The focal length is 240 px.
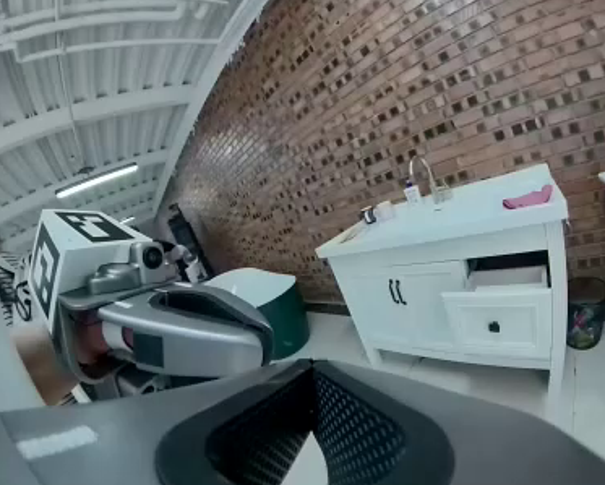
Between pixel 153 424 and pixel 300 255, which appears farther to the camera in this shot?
pixel 300 255

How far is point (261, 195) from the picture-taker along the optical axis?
258.9cm

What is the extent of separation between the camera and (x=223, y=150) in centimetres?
288.0

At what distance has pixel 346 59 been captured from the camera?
1414 millimetres

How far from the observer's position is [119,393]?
0.438ft

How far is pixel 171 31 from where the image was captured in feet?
6.25

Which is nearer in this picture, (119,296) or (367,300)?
(119,296)

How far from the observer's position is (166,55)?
230.9 centimetres

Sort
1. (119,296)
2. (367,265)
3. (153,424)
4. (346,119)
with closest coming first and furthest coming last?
(153,424) → (119,296) → (367,265) → (346,119)

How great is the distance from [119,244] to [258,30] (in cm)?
264.0

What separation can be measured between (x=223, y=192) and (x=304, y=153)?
1632mm

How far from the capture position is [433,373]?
1.05 metres

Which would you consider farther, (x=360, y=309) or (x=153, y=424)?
(x=360, y=309)

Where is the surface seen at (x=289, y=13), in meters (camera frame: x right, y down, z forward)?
(-0.141, -1.881, 1.574)

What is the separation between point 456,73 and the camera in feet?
3.28

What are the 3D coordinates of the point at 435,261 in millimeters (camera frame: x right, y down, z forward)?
(518, 77, 873)

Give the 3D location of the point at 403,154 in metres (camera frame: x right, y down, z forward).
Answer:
(0.620, -0.548, 1.393)

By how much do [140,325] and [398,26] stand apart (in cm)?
176.9

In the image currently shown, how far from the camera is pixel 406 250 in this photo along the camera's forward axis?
3.140 feet

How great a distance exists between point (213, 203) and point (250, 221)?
0.98 meters

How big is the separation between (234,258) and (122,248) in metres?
3.55

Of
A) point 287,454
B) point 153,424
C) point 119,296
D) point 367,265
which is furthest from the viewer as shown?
point 367,265

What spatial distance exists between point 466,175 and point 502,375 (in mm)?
1039
